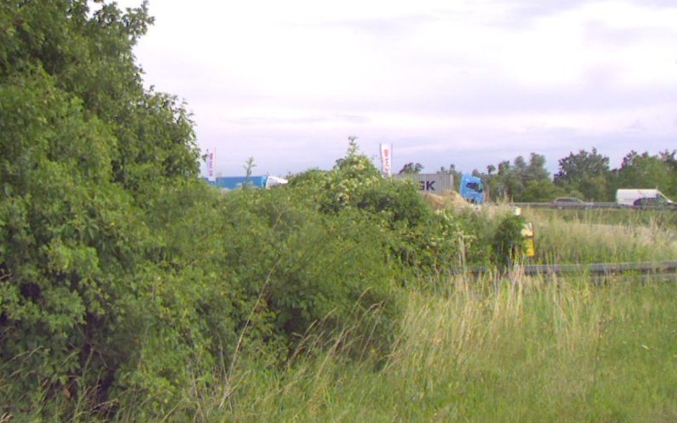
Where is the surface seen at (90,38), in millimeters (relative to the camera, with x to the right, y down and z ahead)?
(-2084, -1406, 6814)

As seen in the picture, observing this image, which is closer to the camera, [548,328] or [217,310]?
[217,310]

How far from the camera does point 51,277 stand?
5.84 metres

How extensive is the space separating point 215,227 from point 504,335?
316cm

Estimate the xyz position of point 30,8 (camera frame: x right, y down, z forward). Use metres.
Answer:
(-1.92, -1.23, 4.98)

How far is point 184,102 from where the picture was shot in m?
8.42

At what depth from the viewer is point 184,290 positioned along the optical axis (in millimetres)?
5763

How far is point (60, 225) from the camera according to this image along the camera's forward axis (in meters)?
5.17

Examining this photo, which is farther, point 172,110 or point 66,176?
point 172,110

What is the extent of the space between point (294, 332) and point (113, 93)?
300 cm

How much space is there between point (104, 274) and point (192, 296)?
0.67 m

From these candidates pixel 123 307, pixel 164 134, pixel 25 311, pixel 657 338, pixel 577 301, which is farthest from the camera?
pixel 577 301

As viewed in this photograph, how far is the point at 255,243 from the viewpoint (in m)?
8.62

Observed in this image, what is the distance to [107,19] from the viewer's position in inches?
303

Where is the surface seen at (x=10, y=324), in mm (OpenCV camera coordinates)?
(-2373, 801, 5780)

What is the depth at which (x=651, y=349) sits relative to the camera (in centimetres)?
855

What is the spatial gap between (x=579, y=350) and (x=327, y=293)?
2.70 meters

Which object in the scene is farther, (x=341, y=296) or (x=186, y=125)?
(x=186, y=125)

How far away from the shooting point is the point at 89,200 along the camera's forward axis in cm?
585

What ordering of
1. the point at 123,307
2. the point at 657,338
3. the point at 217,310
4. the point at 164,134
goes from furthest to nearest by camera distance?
the point at 657,338 → the point at 164,134 → the point at 217,310 → the point at 123,307

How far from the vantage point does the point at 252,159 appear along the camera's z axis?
25.1 ft

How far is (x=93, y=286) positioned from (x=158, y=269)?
0.49 m

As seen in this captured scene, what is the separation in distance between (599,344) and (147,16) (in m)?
5.47
